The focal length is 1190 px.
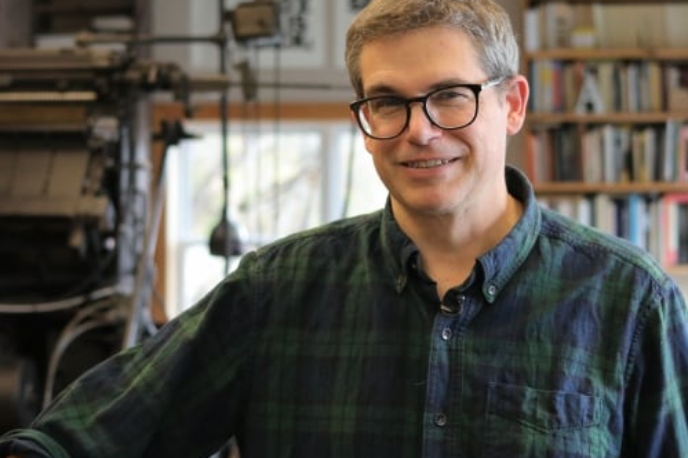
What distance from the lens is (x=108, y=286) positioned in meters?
3.87

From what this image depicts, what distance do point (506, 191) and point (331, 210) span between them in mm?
5061

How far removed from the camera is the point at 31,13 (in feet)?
21.0

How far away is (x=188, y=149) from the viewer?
6478 mm

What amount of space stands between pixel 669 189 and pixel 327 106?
1.79 metres

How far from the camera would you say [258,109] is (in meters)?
6.15

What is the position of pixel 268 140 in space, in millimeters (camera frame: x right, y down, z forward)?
(-408, -479, 6448)

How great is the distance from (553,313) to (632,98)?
191 inches

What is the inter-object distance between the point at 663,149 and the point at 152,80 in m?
3.00

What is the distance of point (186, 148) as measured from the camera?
6486mm

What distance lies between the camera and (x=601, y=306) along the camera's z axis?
1.19 metres

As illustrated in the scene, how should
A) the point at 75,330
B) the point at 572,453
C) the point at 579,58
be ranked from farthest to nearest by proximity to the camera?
the point at 579,58
the point at 75,330
the point at 572,453

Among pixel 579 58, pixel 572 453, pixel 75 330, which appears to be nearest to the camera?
pixel 572 453

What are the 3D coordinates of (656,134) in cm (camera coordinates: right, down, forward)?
(154, -47, 583)

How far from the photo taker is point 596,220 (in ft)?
19.2

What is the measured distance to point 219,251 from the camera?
402cm

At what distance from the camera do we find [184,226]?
642 cm

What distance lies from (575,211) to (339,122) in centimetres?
134

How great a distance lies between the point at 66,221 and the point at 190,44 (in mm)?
2817

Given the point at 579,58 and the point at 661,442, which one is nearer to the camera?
the point at 661,442

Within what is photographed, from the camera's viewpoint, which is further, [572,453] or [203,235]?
[203,235]

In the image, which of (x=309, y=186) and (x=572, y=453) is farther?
(x=309, y=186)

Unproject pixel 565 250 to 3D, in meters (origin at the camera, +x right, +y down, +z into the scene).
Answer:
(0.23, 0.02, 1.24)
